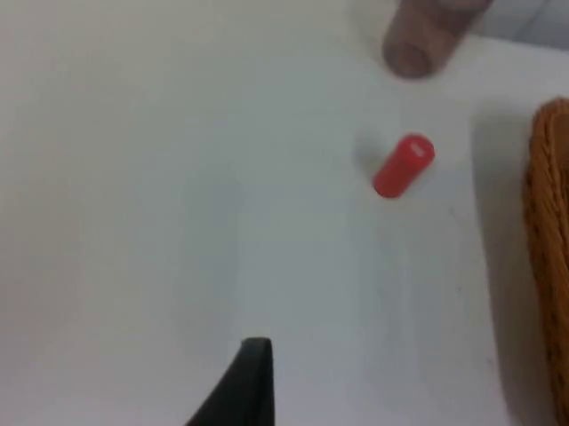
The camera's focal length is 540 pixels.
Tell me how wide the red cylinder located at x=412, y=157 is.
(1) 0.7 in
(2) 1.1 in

(2) 1.1 in

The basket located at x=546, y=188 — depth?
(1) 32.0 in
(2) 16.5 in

(2) 16.5 in

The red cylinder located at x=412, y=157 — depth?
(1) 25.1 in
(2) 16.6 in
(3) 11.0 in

(2) 16.6 in

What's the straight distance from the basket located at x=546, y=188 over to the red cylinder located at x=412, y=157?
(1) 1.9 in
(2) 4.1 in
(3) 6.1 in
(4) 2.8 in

(2) 4.1 in

